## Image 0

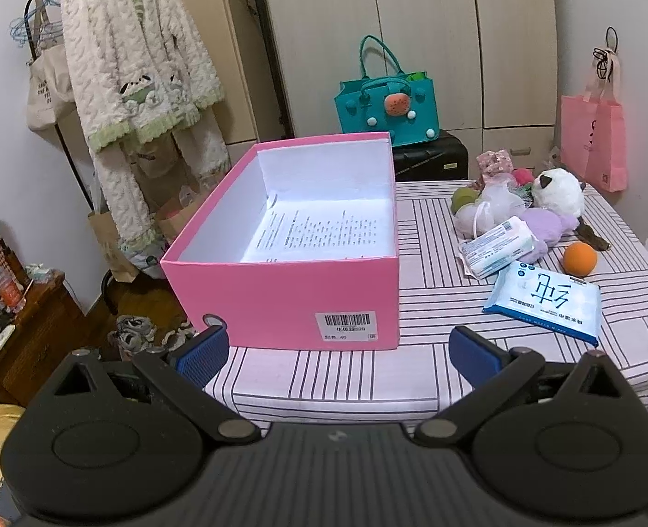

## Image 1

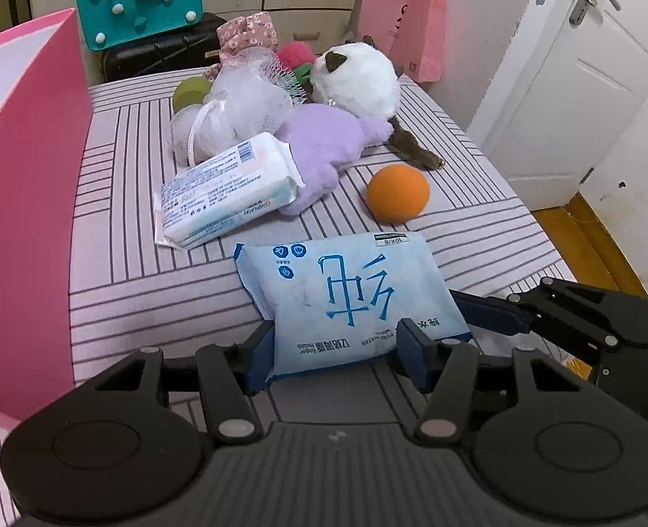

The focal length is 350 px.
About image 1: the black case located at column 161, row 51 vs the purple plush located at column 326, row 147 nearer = purple plush
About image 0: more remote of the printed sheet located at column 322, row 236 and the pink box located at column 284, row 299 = printed sheet
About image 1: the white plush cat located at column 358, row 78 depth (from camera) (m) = 0.244
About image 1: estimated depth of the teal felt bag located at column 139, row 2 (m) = 0.505
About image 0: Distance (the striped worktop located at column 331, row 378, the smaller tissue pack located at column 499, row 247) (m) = 0.215
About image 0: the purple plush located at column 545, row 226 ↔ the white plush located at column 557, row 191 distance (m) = 0.073
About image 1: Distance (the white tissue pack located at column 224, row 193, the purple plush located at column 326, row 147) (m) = 0.076
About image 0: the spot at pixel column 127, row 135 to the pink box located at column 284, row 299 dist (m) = 0.781
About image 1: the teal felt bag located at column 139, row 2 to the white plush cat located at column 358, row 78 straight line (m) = 0.654
